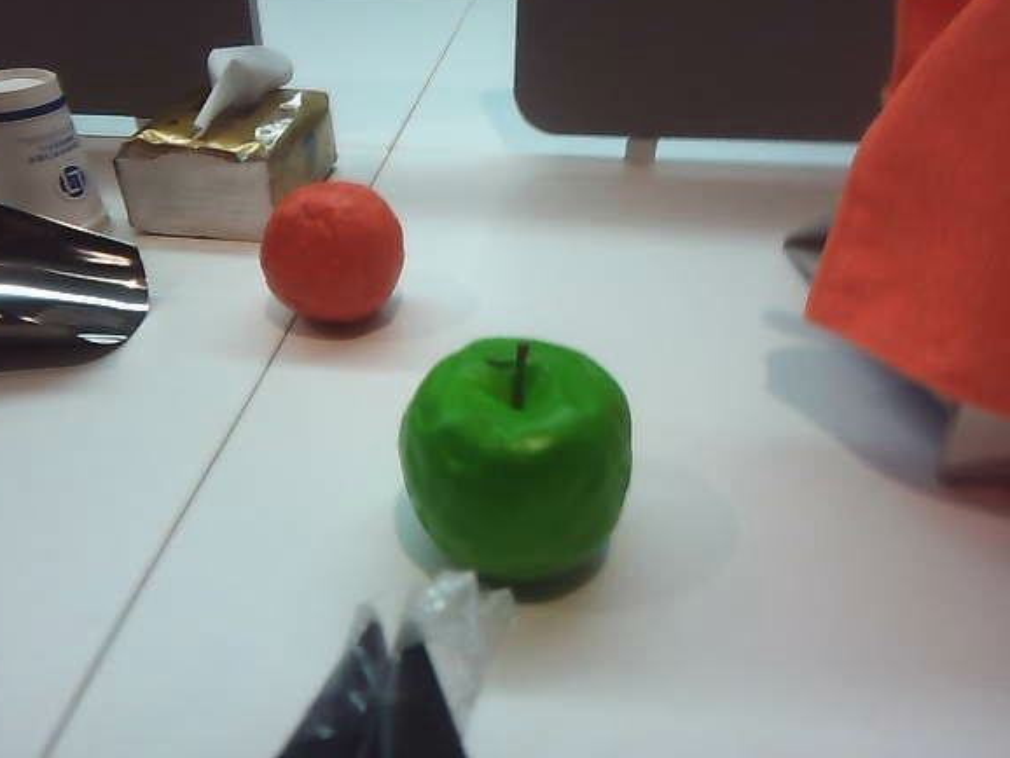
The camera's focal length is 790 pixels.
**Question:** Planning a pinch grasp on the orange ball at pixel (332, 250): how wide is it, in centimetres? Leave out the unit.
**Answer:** 7.1

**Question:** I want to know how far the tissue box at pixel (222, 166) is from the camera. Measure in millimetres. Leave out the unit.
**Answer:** 482

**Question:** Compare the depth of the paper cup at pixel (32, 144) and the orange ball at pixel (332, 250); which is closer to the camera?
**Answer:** orange ball

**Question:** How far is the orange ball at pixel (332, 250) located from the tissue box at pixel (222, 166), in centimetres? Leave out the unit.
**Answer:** 14.5

